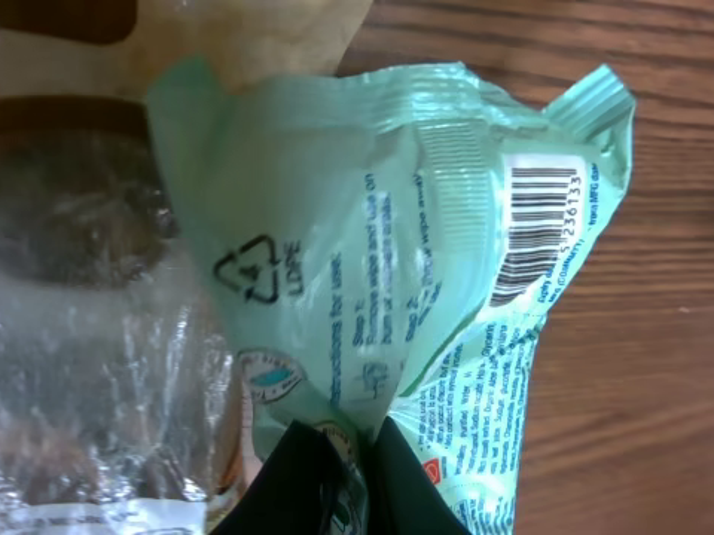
Input: How far does the camera sit from point (173, 467) (metres)? Just the number.
Output: 0.135
Input: From point (173, 467), how far is point (563, 70) (metres)? Just the number.
Output: 0.148
Input: Pick the nearer of point (577, 513) and point (563, 70).
Output: point (563, 70)
Input: between point (576, 296) and point (20, 306) which is further from camera
Output: point (576, 296)
Input: Any idea how far point (577, 513) is from point (576, 296) (metres)? Just the number.
Output: 0.123
Input: Find the distance between point (57, 113) and point (528, 82). I need it in metres. Just the number.
Output: 0.106
